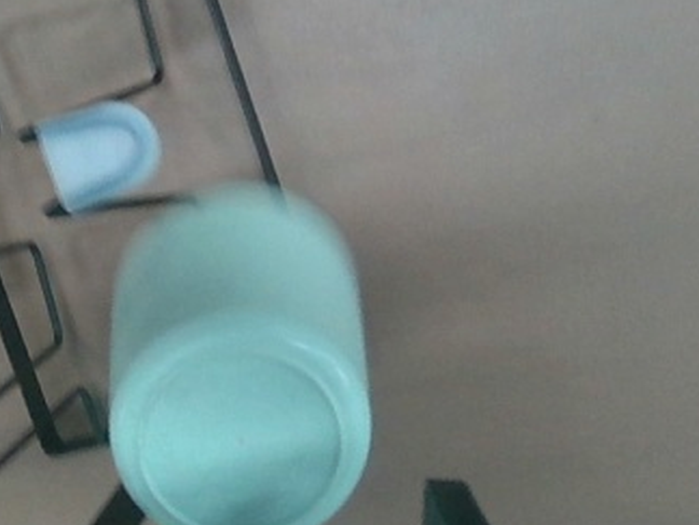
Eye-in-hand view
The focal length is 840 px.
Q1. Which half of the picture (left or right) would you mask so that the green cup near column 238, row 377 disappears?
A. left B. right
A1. A

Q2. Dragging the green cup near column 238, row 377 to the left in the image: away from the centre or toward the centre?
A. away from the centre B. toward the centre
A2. A

